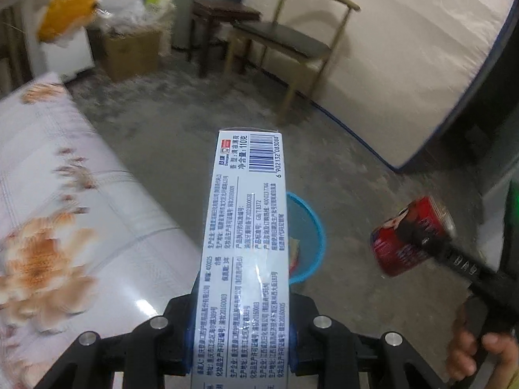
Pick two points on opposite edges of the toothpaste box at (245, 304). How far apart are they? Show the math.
True size ≈ 3.3 cm
Edges: (195, 303), (289, 306)
Size in the image = √((289 − 195)² + (306 − 303)²) = 94 px
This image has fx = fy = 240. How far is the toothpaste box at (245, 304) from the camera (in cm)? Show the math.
Distance from the camera = focal length × true size ÷ size in the image = 240 × 3.3 ÷ 94 = 8.4 cm
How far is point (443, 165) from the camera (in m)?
1.46
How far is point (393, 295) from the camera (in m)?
0.75
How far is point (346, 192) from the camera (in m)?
0.96
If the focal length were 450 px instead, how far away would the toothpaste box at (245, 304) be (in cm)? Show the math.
Distance from the camera = focal length × true size ÷ size in the image = 450 × 3.3 ÷ 94 = 15.8 cm
